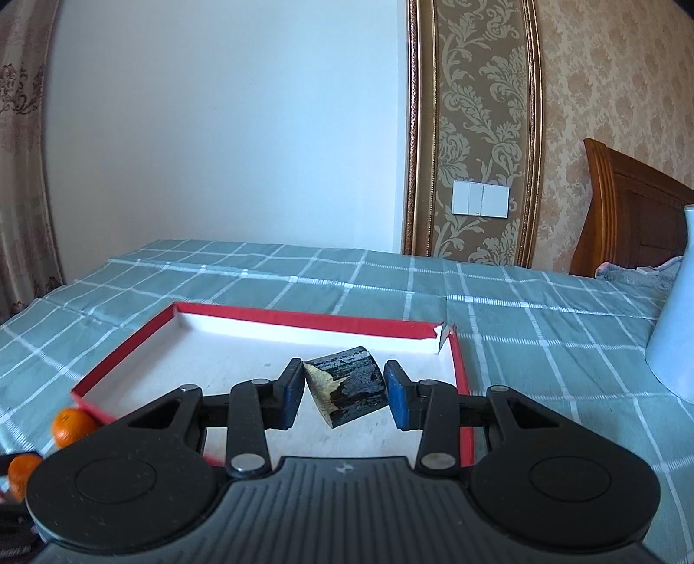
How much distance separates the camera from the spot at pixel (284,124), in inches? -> 31.0 inches
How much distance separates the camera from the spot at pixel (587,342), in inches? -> 13.3 inches
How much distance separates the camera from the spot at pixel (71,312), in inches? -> 15.1 inches
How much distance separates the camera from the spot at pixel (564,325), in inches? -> 14.9 inches
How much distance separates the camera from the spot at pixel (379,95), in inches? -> 30.1 inches
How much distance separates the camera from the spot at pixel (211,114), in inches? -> 30.0 inches
